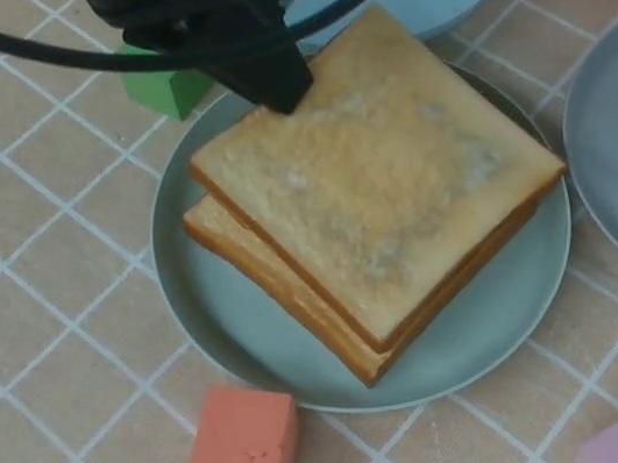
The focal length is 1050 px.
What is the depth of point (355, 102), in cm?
47.8
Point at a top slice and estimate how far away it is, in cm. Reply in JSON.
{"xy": [374, 179], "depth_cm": 45.6}
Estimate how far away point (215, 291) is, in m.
0.484
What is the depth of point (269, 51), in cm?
40.7
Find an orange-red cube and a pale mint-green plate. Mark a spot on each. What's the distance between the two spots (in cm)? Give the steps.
Orange-red cube: pixel (244, 444), depth ≈ 40.9 cm
Pale mint-green plate: pixel (240, 328), depth ≈ 47.2 cm
Gap in the image plane ≈ 3.6 cm
Depth gap = 47.2 - 40.9 = 6.3 cm
Total distance = √(gap in the image plane² + depth gap²) = √(3.6² + 6.3²) = 7.3 cm
